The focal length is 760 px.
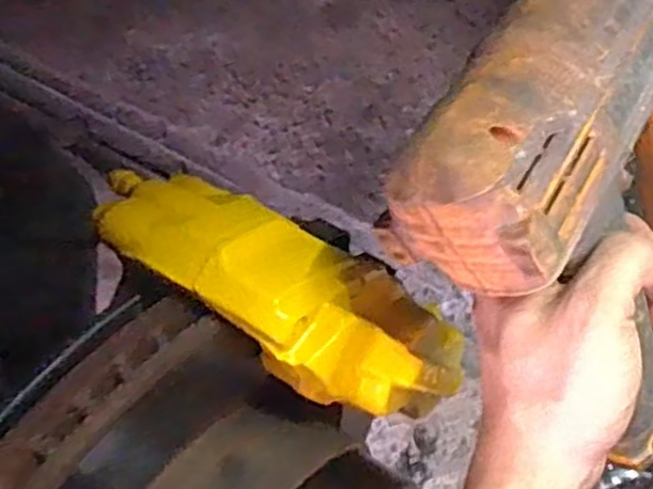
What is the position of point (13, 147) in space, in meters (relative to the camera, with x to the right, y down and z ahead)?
(-0.194, -0.063, 0.533)

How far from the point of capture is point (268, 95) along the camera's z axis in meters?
1.059

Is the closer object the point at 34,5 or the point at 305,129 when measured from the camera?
the point at 305,129

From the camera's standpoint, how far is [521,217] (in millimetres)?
232

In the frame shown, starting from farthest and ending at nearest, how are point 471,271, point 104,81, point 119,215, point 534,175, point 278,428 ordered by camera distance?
point 104,81 → point 278,428 → point 119,215 → point 471,271 → point 534,175

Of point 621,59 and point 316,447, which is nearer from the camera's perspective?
point 621,59

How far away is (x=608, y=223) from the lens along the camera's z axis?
29.1 cm

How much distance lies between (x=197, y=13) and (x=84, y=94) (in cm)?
19.3

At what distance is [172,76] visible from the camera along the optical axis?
1117 mm

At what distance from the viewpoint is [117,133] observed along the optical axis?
108.5 centimetres

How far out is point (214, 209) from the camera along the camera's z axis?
0.345 meters

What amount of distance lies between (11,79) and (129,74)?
6.61 inches

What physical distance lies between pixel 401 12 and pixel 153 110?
363mm

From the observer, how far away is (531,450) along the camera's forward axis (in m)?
0.276

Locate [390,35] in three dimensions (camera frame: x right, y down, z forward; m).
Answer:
(0.089, -0.289, 1.042)

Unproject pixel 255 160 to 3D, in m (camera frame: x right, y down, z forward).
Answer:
(-0.086, -0.109, 1.015)

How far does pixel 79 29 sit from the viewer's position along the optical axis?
1.200m

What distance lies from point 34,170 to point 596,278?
39.6 centimetres

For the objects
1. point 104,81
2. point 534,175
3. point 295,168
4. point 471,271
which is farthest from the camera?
point 104,81

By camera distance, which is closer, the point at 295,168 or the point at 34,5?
the point at 295,168

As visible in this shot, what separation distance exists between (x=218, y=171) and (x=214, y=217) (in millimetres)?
690

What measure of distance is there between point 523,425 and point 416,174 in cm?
10.6

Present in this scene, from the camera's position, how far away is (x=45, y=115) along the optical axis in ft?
3.643
